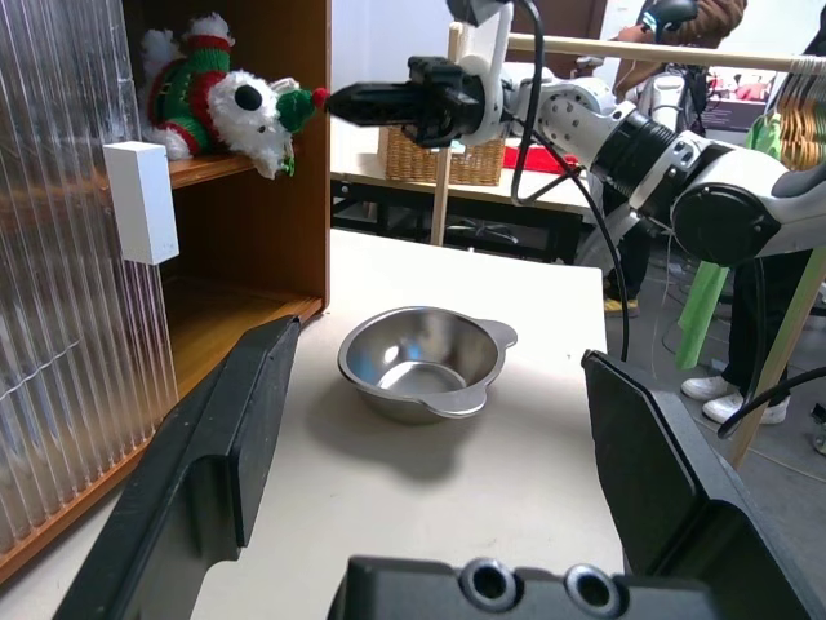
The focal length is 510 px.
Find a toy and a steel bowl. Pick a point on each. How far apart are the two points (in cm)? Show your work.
Toy: pixel (201, 106), depth ≈ 33.6 cm
Steel bowl: pixel (422, 364), depth ≈ 43.6 cm
Gap in the image plane ≈ 23.5 cm
Depth gap = 43.6 − 33.6 = 10.0 cm
Distance = √(gap in the image plane² + depth gap²) = √(23.5² + 10.0²) = 25.5 cm
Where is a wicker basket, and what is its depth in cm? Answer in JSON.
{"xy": [405, 167], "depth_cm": 120.8}
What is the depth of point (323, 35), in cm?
37.7
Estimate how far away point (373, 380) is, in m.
0.404
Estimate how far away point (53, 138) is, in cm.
20.4
